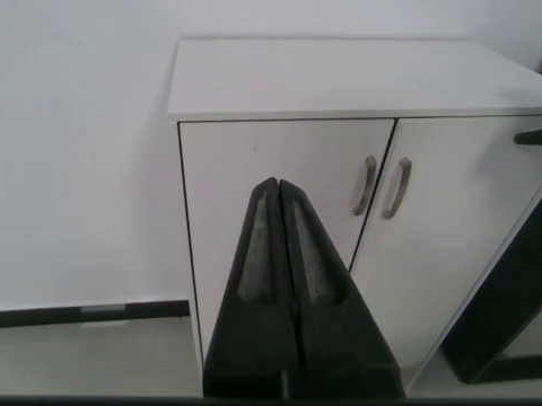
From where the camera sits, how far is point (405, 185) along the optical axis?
540mm

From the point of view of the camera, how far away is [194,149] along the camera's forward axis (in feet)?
1.38

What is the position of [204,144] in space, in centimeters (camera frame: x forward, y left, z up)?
(42.2, 7.7, 6.8)

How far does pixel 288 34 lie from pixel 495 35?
438 mm

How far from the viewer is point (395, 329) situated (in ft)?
2.77

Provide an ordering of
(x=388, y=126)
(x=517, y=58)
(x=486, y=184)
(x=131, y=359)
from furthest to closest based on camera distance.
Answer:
(x=131, y=359) → (x=517, y=58) → (x=486, y=184) → (x=388, y=126)

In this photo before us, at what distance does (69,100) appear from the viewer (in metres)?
0.70

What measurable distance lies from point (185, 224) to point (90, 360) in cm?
85.9

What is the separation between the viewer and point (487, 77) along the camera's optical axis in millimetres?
568

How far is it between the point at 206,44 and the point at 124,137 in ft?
0.91

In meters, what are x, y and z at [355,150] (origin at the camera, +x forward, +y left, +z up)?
(0.482, -0.109, 0.069)

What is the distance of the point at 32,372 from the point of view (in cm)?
101.7

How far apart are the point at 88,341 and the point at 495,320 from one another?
1.19 m

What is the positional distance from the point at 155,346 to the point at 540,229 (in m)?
1.09

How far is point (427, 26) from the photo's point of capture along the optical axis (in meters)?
0.74

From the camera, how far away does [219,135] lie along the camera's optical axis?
1.376 feet

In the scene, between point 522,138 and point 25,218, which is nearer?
point 522,138

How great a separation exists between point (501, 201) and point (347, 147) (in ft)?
1.06

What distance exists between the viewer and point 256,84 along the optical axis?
18.88 inches

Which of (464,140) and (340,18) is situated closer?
(464,140)

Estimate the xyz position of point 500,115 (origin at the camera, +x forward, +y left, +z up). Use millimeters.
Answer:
(496, -303, 116)

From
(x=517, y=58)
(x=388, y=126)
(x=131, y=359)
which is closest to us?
(x=388, y=126)

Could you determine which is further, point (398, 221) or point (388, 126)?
point (398, 221)
